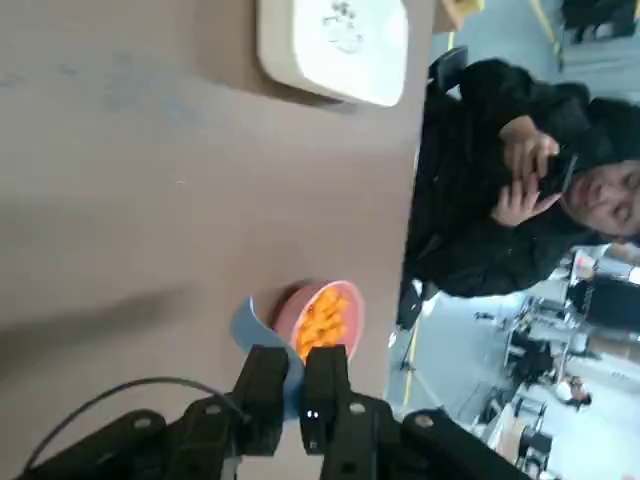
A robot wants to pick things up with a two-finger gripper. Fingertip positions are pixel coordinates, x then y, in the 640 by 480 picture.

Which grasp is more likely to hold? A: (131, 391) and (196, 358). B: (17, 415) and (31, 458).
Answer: A

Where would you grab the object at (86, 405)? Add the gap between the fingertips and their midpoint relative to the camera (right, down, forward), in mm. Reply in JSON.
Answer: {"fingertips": [[112, 371], [114, 402]], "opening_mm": 29, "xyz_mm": [-173, 119, 318]}

